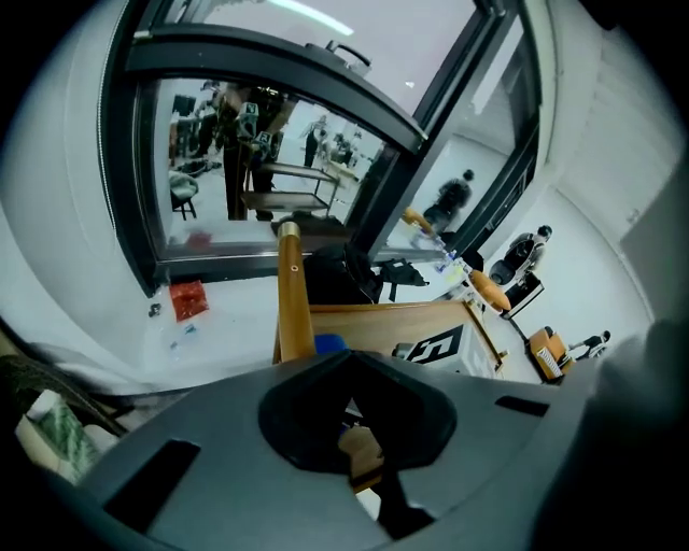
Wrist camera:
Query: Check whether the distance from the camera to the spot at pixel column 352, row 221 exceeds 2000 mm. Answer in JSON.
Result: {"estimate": false}
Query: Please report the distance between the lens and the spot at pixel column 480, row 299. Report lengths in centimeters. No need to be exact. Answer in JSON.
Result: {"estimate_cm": 145}
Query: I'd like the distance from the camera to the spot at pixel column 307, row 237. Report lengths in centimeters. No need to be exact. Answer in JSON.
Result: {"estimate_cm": 83}
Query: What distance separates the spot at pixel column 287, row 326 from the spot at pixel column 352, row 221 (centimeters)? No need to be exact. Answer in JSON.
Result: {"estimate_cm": 79}
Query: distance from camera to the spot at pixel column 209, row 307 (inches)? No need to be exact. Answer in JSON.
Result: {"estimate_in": 17}
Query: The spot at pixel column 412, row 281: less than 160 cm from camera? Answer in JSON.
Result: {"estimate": true}
